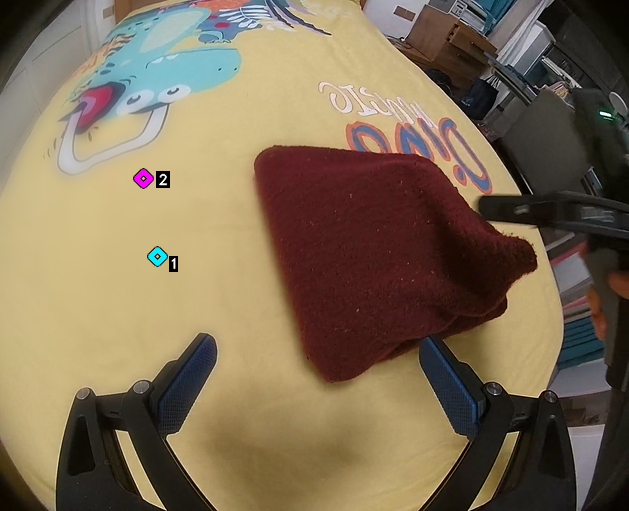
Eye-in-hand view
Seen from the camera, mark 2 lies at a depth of 24 cm.
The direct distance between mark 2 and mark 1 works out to 12 cm.
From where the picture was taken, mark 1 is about 22 cm away.
